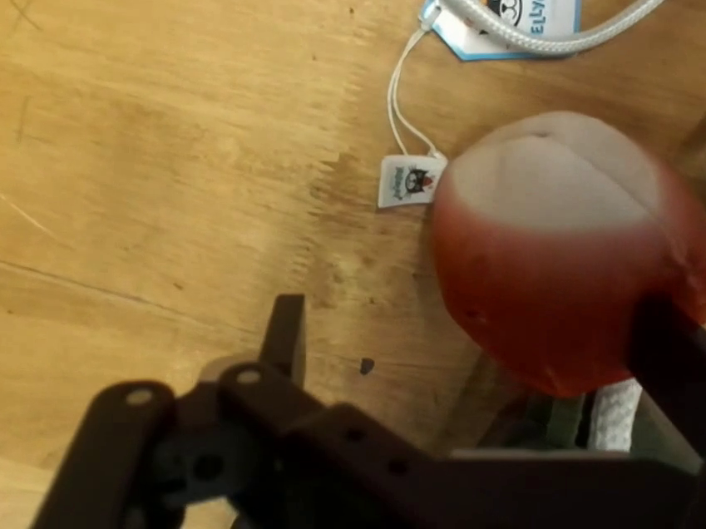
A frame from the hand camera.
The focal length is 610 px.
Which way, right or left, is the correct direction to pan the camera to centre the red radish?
right
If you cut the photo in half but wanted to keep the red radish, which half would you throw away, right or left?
left
